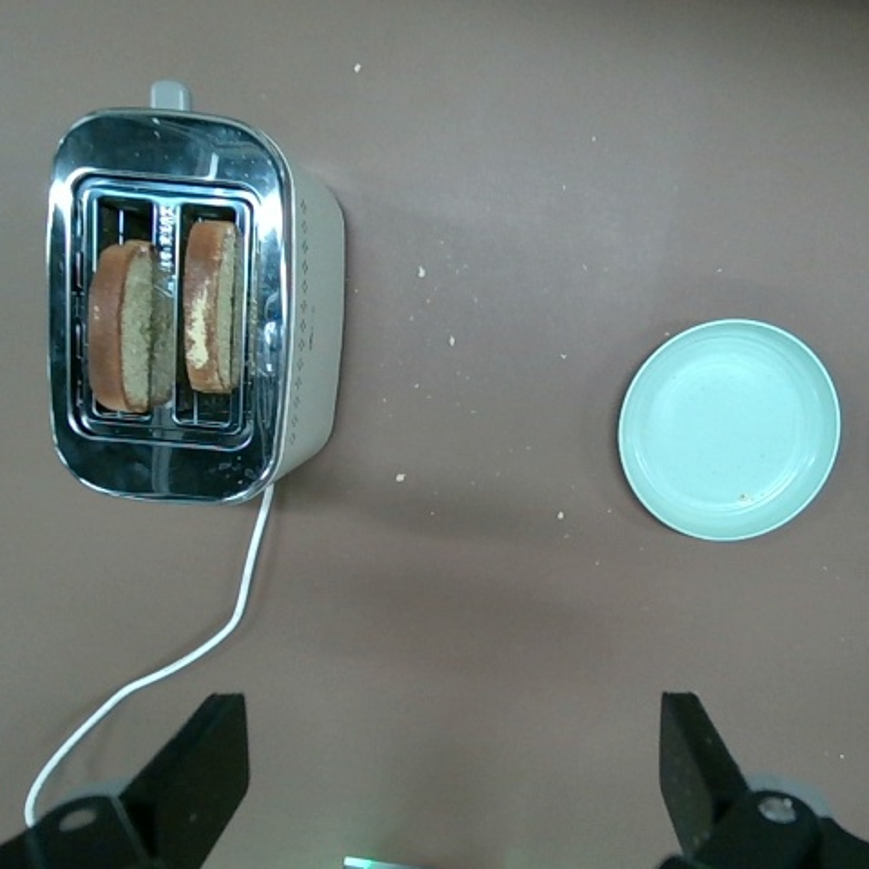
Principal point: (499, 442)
Input: Please state where the toaster is relative to the camera as three numbers (x, y, z) in cm, using axes x right, y down, z forward.
Output: (-22.2, -16.5, 42.6)
Input: Where does the bread slice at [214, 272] lie, in cm, relative to the point between the gripper's closed fingertips? Use camera axes x right, y down, z forward.
Output: (-15.3, -15.9, 23.4)
